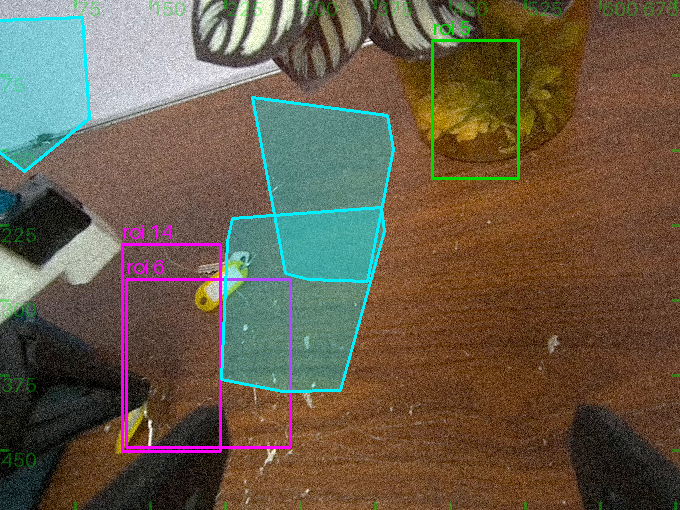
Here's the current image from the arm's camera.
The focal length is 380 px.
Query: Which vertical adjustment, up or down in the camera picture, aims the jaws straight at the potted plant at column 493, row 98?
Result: up
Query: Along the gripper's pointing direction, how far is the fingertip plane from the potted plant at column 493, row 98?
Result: ~8.5 inches
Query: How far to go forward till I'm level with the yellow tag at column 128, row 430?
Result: ~4.5 inches
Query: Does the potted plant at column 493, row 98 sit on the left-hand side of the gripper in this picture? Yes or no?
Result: no
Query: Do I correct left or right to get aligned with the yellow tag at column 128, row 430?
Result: left
